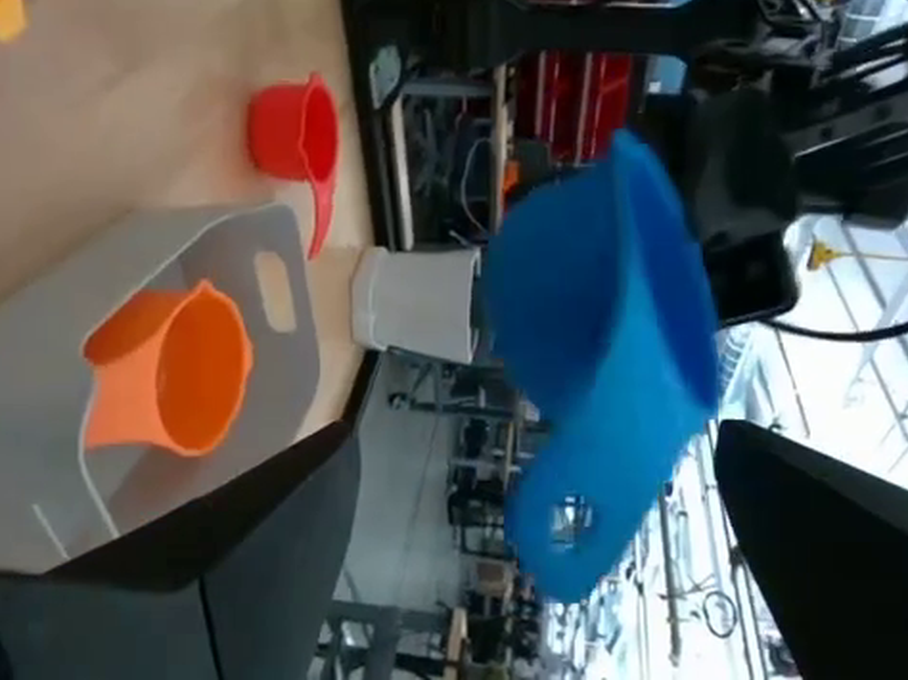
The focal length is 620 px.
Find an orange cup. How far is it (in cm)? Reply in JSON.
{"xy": [177, 399], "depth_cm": 33.7}
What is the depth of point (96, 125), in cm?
29.8
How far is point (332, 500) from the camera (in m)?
0.09
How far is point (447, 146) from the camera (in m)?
3.71
